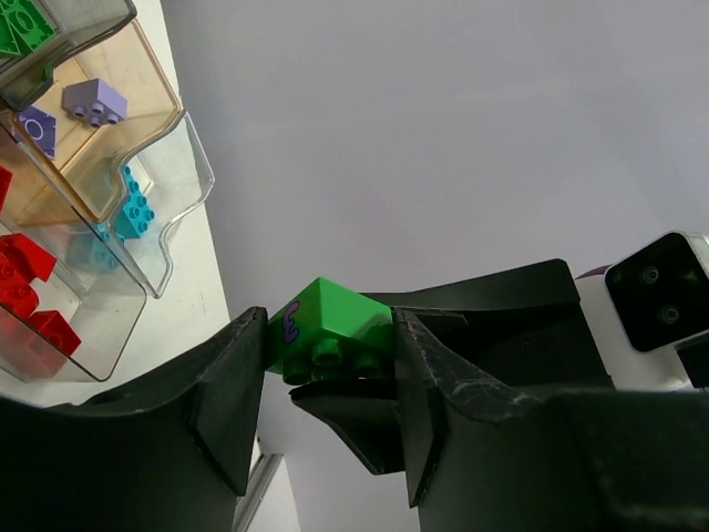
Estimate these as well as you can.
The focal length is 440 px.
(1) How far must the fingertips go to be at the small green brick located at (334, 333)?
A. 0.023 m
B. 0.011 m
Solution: A.
